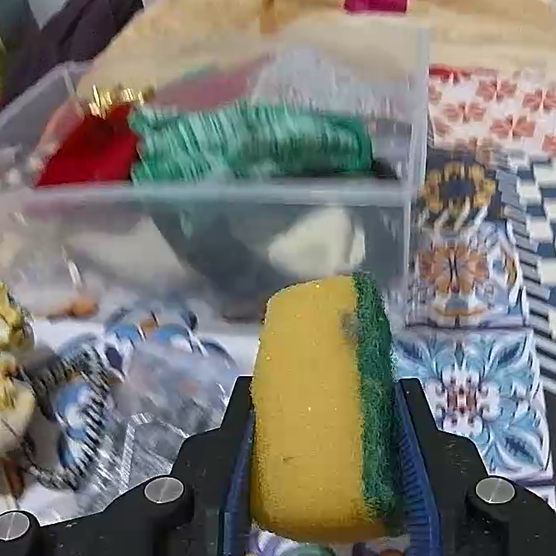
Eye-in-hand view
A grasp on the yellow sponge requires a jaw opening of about 0.029m.
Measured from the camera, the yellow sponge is 0.105m away.
